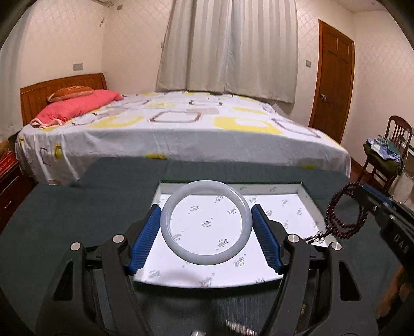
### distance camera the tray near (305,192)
roughly 31.1 cm

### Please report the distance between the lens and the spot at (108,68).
roughly 153.2 cm

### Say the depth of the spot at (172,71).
roughly 155.9 cm

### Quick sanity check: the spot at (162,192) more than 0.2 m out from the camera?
yes

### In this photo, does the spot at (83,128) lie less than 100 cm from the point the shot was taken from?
yes

